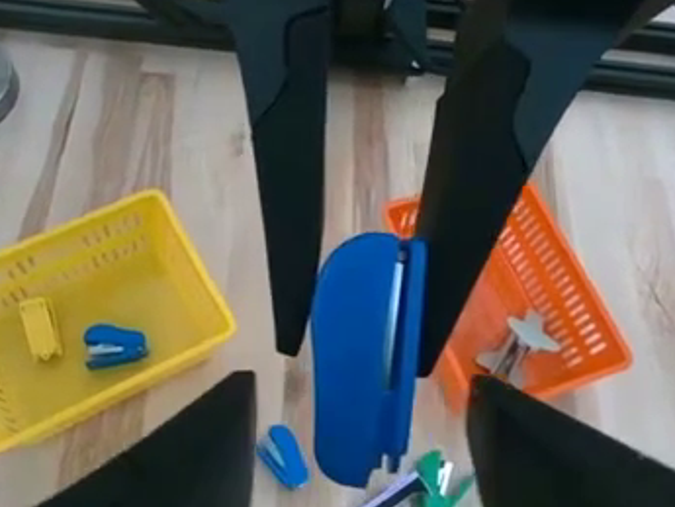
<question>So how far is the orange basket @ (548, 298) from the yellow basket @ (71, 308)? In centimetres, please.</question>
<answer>32.8cm</answer>
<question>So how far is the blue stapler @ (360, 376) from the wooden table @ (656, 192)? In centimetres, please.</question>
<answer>51.9cm</answer>
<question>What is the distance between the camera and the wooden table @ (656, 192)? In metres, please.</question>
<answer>0.521m</answer>
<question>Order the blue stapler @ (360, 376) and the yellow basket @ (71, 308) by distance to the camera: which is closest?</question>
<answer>The blue stapler</answer>
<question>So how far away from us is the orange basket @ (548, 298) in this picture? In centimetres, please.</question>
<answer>44.2cm</answer>
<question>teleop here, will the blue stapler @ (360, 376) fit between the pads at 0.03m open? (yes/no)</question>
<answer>Yes</answer>
